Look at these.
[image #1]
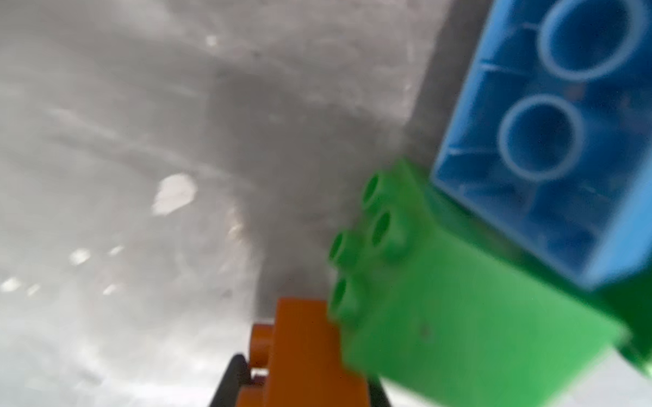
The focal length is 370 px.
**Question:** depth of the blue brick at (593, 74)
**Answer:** 0.056 metres

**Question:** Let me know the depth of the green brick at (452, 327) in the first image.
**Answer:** 0.070 metres

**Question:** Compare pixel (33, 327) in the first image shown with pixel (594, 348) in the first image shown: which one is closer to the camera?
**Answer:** pixel (594, 348) in the first image shown

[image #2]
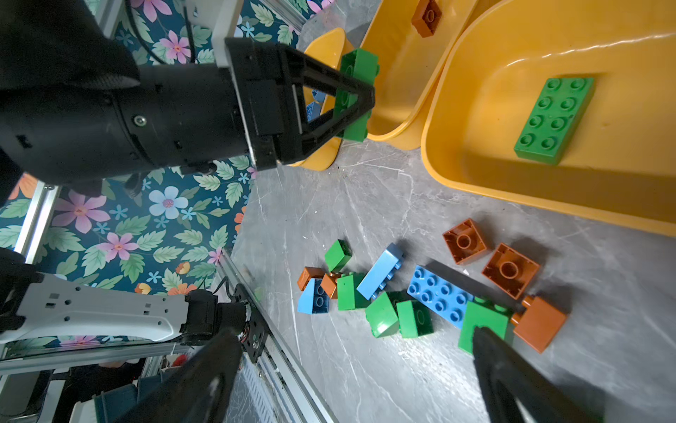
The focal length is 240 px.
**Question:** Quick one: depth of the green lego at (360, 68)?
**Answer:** 0.188 metres

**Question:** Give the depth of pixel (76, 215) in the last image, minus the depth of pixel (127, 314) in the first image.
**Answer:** 0.452 metres

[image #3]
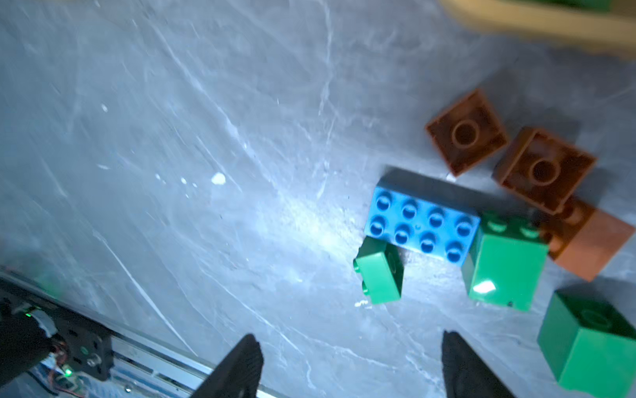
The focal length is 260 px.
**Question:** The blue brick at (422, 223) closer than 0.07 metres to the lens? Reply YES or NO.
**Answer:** NO

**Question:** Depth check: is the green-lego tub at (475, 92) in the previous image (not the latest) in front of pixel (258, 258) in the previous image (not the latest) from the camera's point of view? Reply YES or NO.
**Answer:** YES

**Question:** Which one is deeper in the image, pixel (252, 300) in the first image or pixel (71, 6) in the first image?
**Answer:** pixel (252, 300) in the first image

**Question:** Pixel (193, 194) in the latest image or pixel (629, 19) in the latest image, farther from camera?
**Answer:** pixel (193, 194) in the latest image

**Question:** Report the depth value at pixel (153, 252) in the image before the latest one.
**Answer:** 0.667 metres

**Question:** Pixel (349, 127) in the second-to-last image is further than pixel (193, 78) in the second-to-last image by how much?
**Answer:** 0.063 metres

